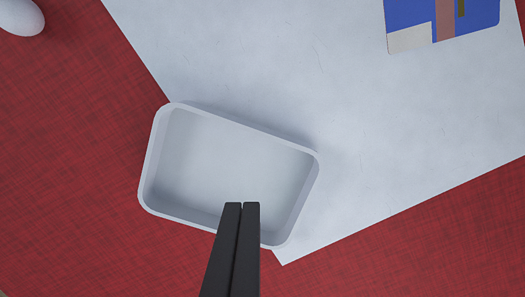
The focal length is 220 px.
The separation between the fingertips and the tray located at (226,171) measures 9.1cm.
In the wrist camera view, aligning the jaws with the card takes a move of 14.6cm to the right and 11.5cm up.
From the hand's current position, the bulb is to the left.
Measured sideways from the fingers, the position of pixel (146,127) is 9.4cm to the left.
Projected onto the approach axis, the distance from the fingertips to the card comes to 9.0cm.
